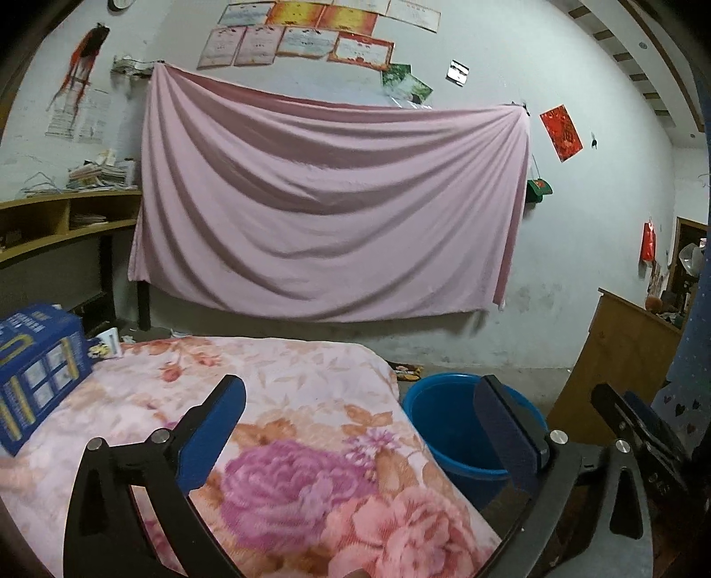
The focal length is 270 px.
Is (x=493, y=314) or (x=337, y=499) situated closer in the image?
(x=337, y=499)

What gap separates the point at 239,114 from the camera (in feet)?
2.772

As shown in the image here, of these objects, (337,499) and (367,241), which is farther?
(367,241)

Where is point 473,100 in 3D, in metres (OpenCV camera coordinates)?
(0.577, -0.981, 0.989)

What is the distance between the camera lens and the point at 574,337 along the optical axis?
1.539 metres

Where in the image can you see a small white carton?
(105, 347)

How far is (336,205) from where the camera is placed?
3.446 ft

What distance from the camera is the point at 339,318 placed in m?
1.164

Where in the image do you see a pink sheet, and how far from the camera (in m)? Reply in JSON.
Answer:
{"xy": [329, 200], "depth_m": 1.034}

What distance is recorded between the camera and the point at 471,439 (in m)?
0.497

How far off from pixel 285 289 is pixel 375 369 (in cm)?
75.6

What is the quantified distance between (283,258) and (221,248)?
0.858 ft

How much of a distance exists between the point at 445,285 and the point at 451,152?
0.605 meters

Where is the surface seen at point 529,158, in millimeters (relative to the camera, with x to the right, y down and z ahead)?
(875, -718, 1048)

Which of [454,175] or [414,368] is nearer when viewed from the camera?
[454,175]

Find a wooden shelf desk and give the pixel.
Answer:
[67,218]

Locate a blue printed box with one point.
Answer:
(40,378)

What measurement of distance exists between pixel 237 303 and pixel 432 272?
839mm

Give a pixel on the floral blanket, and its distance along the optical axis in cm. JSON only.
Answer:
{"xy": [302, 445], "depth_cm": 22.8}

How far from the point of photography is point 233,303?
1042 mm

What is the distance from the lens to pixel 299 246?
106.8 centimetres

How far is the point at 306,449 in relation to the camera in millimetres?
222
